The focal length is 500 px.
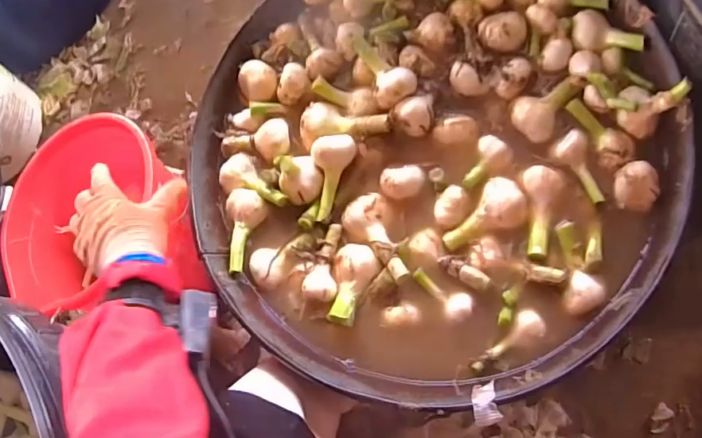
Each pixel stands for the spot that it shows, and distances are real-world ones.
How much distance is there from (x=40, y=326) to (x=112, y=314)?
0.109 m

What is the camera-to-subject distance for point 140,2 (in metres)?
1.018

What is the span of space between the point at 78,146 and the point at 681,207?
2.426 ft

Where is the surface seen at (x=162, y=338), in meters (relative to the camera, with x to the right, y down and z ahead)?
(-0.136, 0.091, 0.338)

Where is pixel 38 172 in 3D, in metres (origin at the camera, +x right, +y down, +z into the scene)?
(-0.446, -0.062, 0.607)

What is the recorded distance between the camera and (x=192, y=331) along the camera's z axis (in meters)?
0.388

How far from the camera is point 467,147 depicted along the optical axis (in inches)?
22.04

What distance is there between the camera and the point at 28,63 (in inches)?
40.11

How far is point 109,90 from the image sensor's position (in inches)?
37.58

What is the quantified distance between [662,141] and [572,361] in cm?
27.5

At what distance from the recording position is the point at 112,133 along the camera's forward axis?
0.583 meters

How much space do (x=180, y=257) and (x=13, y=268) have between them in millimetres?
246

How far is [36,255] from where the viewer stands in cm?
61.1

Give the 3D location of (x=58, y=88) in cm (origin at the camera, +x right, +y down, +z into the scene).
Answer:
(-68.5, -30.9, 99.2)

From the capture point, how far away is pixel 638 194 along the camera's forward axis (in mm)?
475

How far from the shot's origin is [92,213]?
44.1cm
